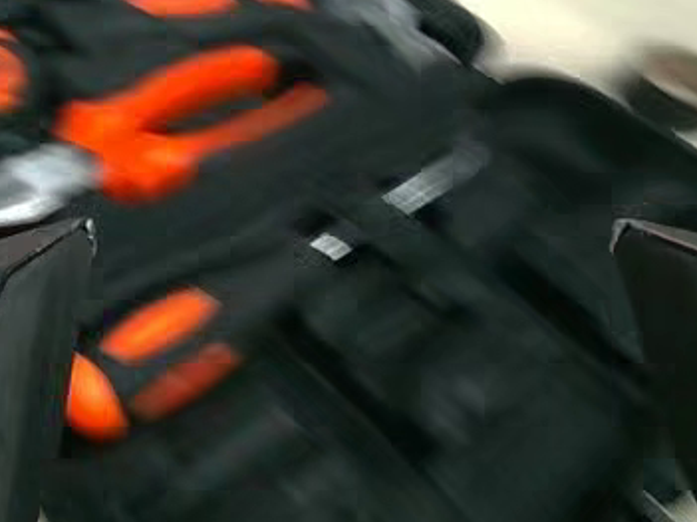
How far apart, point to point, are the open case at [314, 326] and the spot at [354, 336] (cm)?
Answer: 1.1 centimeters
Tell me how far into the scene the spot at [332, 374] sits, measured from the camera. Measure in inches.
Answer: 8.0 inches
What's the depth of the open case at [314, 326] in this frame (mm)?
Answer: 209 millimeters
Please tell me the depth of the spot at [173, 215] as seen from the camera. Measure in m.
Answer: 0.213 meters
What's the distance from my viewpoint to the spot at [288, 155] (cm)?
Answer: 23.9 centimeters
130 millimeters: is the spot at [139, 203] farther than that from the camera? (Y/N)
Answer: Y
